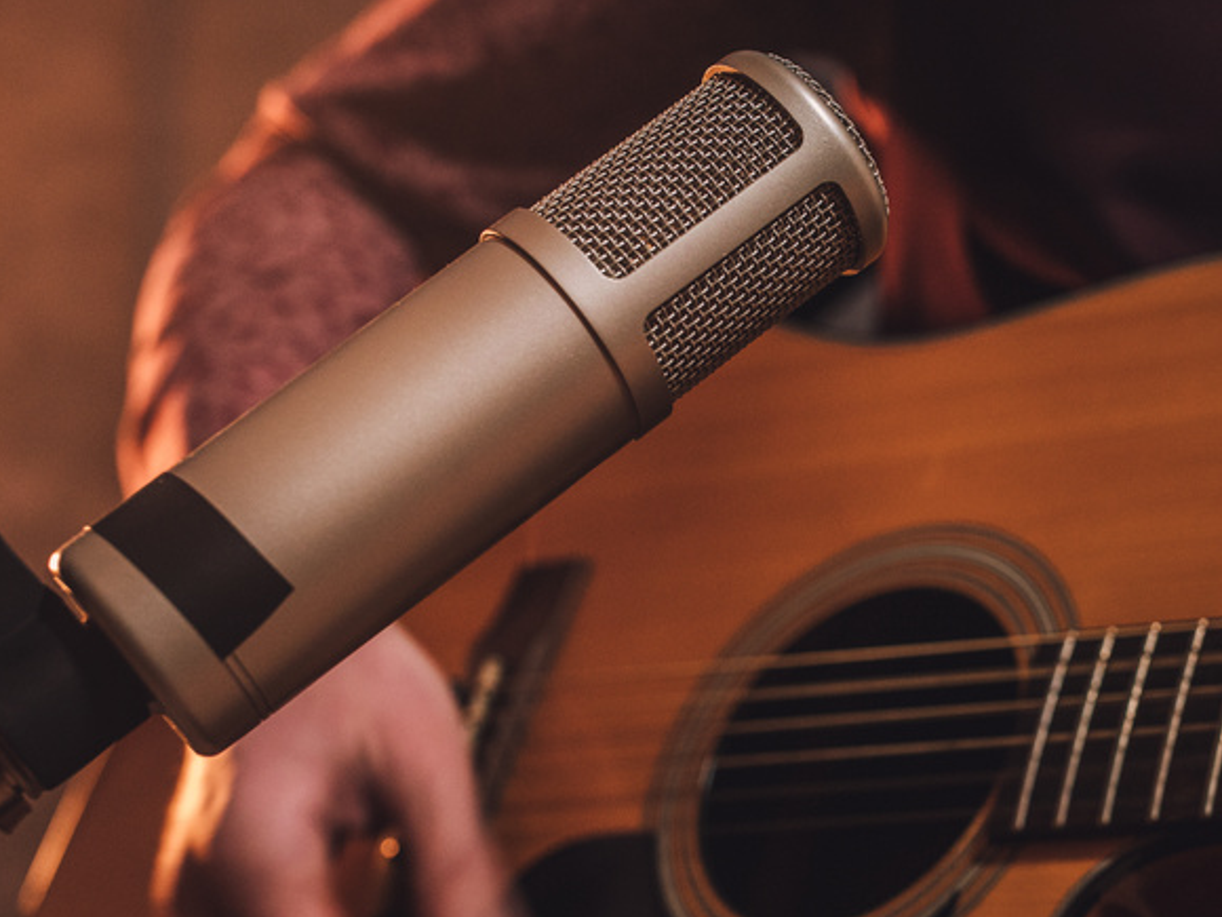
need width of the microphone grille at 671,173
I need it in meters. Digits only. 0.045
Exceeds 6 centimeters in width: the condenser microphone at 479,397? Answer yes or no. No
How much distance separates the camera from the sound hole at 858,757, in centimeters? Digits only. 57.6
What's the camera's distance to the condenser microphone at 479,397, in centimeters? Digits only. 36.2
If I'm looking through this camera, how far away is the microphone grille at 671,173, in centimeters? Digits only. 37.6
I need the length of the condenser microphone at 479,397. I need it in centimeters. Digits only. 15.7
